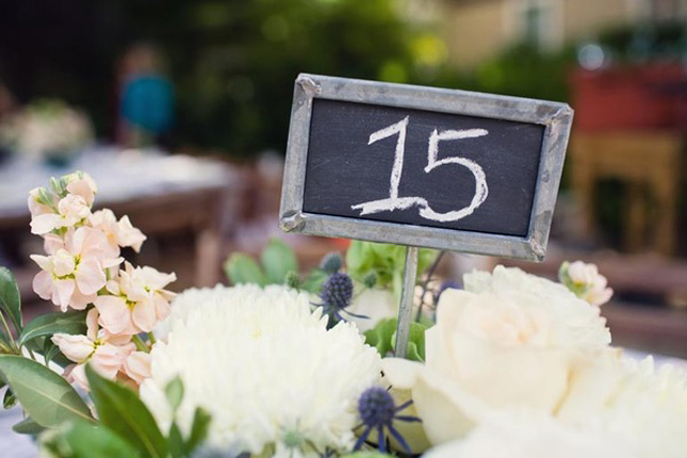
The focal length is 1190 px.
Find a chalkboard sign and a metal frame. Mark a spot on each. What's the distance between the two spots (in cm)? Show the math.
Chalkboard sign: pixel (423, 166), depth ≈ 54.9 cm
Metal frame: pixel (432, 103), depth ≈ 53.7 cm
Offset across the image ≈ 2.8 cm
Depth offset = 54.9 - 53.7 = 1.2 cm
Straight-line distance = √(offset across the image² + depth offset²) = √(2.8² + 1.2²) = 3.0 cm
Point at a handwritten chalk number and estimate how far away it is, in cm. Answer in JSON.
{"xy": [428, 168], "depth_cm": 54.9}
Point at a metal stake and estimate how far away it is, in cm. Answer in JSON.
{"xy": [406, 301], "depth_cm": 54.1}
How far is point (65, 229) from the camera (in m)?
0.526
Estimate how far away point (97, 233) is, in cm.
51.5
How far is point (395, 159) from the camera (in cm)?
54.9
